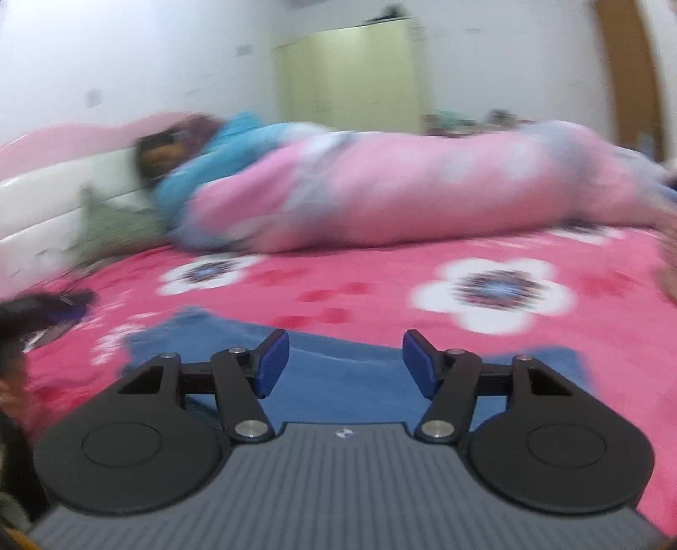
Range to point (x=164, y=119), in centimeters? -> Somewhere near 125.9cm.
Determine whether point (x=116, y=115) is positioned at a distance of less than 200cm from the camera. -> yep
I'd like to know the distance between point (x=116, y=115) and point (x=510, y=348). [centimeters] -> About 159.3cm.
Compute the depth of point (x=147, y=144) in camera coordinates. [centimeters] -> 106.7cm, roughly.
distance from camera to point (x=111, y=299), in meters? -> Around 0.588m.
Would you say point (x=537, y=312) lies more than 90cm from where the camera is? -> nope
